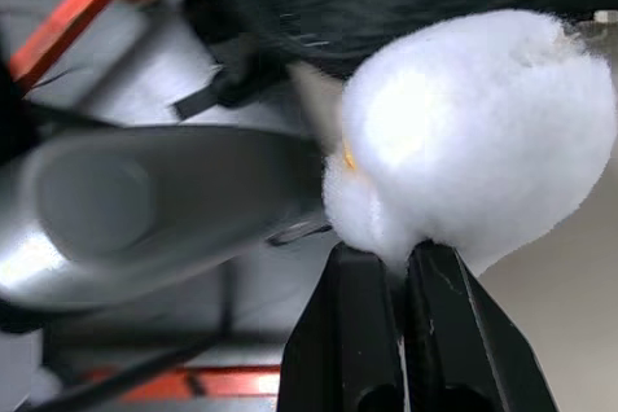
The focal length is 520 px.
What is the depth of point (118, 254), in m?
0.241
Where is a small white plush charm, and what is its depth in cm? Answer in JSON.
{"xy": [481, 123], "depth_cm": 7.1}
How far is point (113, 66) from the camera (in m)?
0.923
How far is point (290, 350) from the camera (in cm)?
7.0
